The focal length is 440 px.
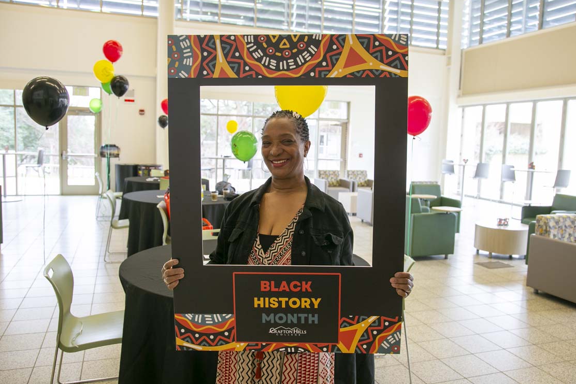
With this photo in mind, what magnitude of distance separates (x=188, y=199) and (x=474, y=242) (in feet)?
20.5

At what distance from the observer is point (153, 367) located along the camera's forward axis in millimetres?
2237

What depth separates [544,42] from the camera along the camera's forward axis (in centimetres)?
1062

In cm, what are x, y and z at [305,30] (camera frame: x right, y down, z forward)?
(50, -453, 1225)

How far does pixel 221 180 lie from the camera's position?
649 centimetres

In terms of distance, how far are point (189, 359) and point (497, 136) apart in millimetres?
12202

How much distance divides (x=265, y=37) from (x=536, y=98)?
455 inches

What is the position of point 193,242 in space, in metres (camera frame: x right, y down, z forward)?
(-0.26, 0.14, 1.23)

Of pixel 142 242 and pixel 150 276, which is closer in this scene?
pixel 150 276

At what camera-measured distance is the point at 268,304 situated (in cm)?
122

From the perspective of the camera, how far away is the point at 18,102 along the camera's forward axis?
1087cm

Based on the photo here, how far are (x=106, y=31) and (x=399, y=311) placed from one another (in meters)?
11.8

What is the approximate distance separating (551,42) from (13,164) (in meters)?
13.5

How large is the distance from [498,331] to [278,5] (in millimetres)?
10649

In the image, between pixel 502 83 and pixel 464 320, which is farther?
pixel 502 83

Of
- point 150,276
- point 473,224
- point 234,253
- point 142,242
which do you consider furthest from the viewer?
point 473,224

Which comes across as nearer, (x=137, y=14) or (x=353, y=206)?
(x=353, y=206)

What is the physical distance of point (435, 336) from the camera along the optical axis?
3.66 m

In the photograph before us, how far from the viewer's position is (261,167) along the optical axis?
4.74 feet

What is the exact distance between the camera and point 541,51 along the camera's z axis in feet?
35.1

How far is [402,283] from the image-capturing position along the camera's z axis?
1.20m

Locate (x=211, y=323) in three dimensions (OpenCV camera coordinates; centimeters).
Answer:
(-22, 37, 124)

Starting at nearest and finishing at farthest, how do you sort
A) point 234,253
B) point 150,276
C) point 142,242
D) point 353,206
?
point 234,253 → point 353,206 → point 150,276 → point 142,242
